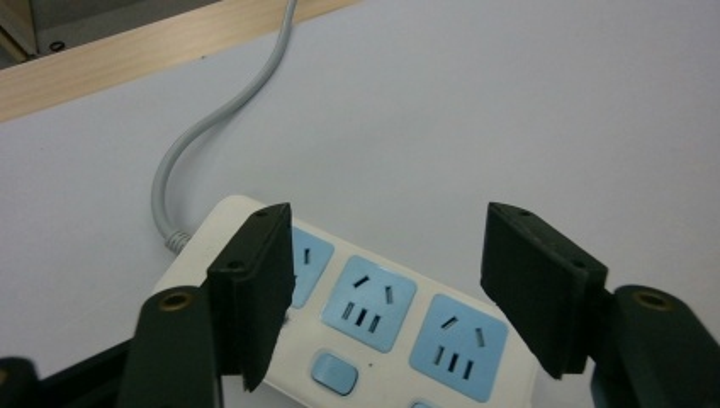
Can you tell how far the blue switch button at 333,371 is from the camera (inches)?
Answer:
5.9in.
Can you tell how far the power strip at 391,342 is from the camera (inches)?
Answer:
6.1in.
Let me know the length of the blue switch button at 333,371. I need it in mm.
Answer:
18mm.
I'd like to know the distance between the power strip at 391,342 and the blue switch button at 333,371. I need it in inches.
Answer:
1.0in.
